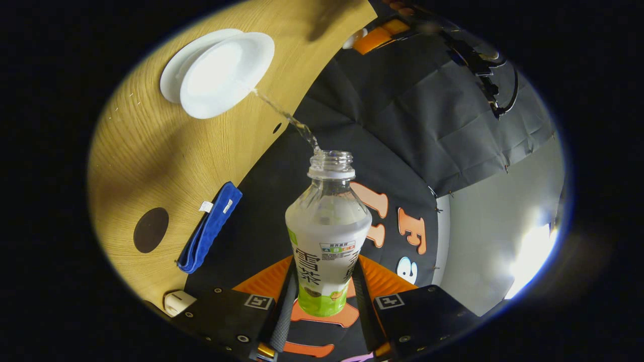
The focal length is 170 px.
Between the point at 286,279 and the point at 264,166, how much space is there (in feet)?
1.848

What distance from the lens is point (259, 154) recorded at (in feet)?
1.900

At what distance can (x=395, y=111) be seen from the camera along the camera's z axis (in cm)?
79.2

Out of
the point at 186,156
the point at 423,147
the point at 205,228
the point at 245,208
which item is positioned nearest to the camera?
the point at 186,156

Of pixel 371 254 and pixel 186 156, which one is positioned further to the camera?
pixel 371 254

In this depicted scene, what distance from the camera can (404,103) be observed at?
29.51 inches

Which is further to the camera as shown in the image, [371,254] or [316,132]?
[316,132]

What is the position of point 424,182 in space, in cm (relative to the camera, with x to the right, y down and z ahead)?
(80.7, -2.7, 111.2)

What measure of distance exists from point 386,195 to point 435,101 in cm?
72.7

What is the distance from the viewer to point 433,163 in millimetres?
977

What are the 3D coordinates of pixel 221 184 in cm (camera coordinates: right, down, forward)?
(-29.5, -0.3, 40.0)

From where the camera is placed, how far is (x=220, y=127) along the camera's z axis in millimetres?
237

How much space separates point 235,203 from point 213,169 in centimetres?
20.5

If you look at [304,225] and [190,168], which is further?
[190,168]

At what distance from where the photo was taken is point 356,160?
2.445ft

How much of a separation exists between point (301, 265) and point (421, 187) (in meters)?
1.163

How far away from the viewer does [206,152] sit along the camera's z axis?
0.242m

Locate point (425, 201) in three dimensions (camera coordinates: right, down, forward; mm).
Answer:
(734, 132, 994)

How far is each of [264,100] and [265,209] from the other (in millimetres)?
386

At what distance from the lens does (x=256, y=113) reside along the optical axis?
1.104 ft

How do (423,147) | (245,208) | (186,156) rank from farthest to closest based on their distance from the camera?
(423,147)
(245,208)
(186,156)

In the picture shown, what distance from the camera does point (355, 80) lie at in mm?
734

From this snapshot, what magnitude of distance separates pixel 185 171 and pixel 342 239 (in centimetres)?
28.9
